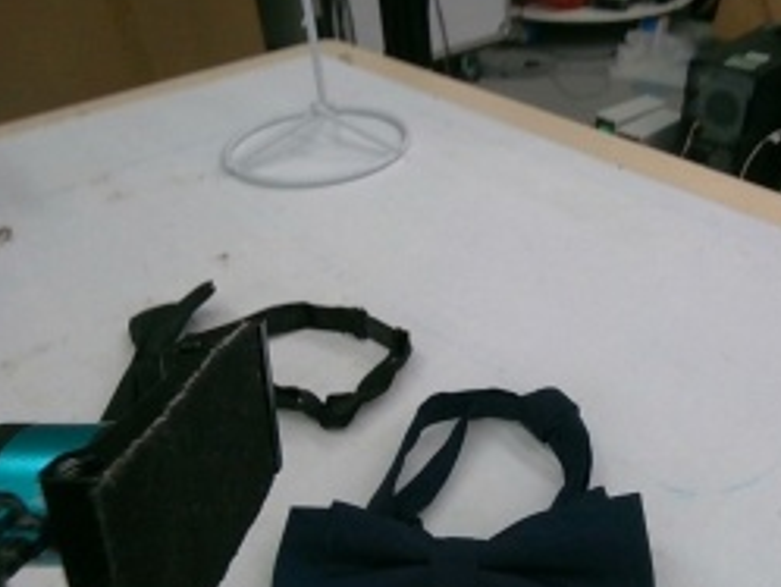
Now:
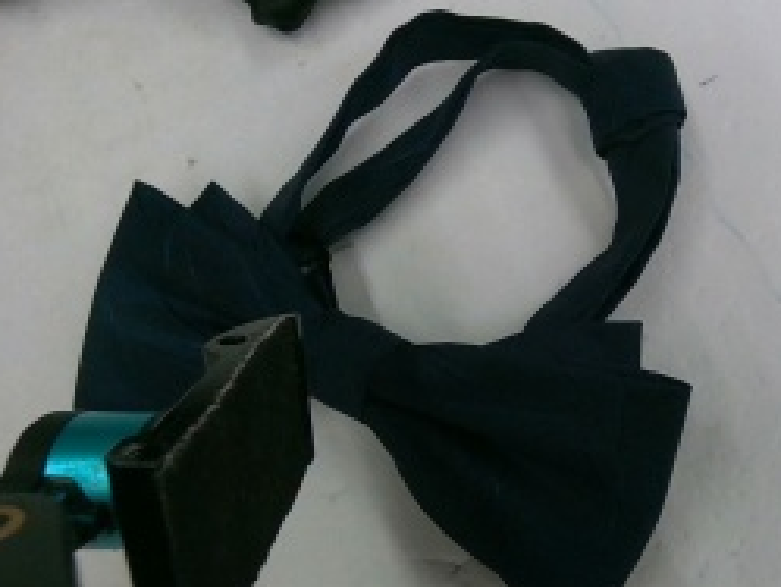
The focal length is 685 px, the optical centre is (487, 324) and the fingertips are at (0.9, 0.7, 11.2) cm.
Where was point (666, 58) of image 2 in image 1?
[558, 389]
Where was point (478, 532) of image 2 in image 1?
out of view
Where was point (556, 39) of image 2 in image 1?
[501, 393]
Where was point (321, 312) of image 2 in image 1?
[429, 539]
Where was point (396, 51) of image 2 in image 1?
[421, 416]
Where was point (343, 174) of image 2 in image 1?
[410, 481]
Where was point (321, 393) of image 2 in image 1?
out of view
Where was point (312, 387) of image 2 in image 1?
[440, 586]
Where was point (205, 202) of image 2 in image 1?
[340, 505]
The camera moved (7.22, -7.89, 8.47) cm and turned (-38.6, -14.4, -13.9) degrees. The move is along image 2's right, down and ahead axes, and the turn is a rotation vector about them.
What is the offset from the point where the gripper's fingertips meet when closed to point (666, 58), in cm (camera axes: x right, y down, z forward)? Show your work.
Same point in image 1: (558, 389)
Lens distortion: small
Corrected for the turn = (558, 389) rotated by (38.6, 14.4, 13.9) degrees = (822, -87)
Disparity in x = 822 - 666 = 156 px
Pixels from centre = 822 - 487 = 335 px
Depth = (focal length * move right - pixels from centre * move ahead) / disparity = (685 * 7.22 - 335 * 8.47) / 156 = (4945.7 - 2837.45) / 156 = 2108.25 / 156 = 13.5 cm
Right of the camera = (x - centre x) * depth / focal length = (666 - 487) * 13.5 / 685 = 3.5 cm
Down from the camera = (y - centre y) * depth / focal length = (58 - 324) * 13.5 / 685 = -5.2 cm
From the fingertips = (right, down, depth) - fingertips = (3.5, -5.2, 13.5) - (0.9, 0.7, 11.2) = (2.6, -5.9, 2.3) cm
Between the fingers? no
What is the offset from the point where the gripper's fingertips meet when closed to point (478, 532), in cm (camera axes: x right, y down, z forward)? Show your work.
Same point in image 1: out of view, so can't triangulate
Estimated depth ≈ 12.1 cm
Right of the camera = (x - centre x) * depth / focal length = (478 - 487) * 12.1 / 685 = -0.2 cm
Down from the camera = (y - centre y) * depth / focal length = (532 - 324) * 12.1 / 685 = 3.7 cm
From the fingertips = (right, down, depth) - fingertips = (-0.2, 3.7, 12.1) - (0.9, 0.7, 11.2) = (-1.1, 3.0, 0.9) cm
Between the fingers? no
